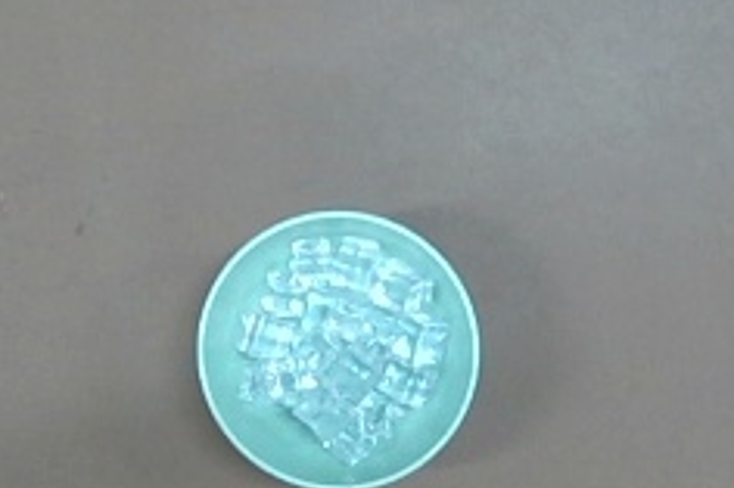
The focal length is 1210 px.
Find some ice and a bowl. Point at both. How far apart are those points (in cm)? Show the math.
Ice: at (337, 349), depth ~ 59.3 cm
Bowl: at (219, 396), depth ~ 58.5 cm
Gap across the image ~ 6.1 cm
Depth gap = 59.3 - 58.5 = 0.8 cm
Straight-line distance = sqrt(gap across the image**2 + depth gap**2) = sqrt(6.1**2 + 0.8**2) = 6.2 cm
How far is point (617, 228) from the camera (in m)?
0.608
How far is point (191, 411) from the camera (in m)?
0.629
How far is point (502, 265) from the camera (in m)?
0.613
